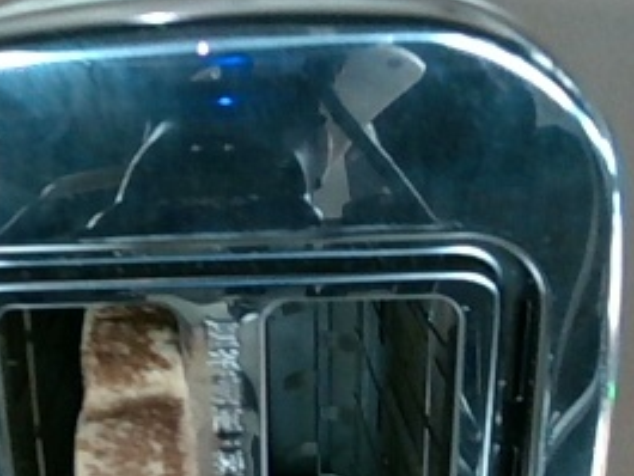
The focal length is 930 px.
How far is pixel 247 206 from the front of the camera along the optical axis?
16.5 centimetres

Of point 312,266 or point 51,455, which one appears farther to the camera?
point 51,455

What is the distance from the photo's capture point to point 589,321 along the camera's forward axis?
0.181 metres

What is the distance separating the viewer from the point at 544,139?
0.168 metres

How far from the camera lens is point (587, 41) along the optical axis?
0.350m

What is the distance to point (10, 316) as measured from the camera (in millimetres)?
172

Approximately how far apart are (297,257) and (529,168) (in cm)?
4.2

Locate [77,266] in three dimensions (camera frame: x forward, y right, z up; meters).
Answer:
(0.166, -0.044, -0.005)

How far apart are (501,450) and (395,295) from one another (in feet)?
0.133

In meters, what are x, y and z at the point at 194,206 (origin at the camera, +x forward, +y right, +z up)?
(0.164, -0.022, 0.006)

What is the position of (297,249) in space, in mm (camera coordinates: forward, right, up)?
(168, -4, -2)

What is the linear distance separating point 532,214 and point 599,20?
0.652ft

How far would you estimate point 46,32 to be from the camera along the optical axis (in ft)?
0.511

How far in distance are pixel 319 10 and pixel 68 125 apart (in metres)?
0.047

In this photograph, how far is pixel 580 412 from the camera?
0.189m

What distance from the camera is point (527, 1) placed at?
0.343 meters

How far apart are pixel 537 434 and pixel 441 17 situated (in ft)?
0.268

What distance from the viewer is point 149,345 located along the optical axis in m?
0.172

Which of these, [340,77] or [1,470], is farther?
[1,470]

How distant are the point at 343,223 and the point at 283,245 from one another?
1.1 centimetres
